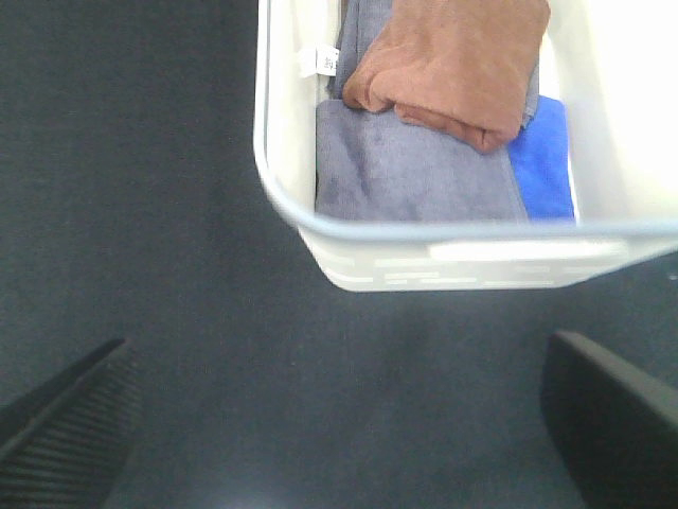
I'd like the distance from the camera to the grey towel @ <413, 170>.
41.3 cm
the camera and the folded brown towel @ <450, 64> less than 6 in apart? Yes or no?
no
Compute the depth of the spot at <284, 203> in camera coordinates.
24.2 cm
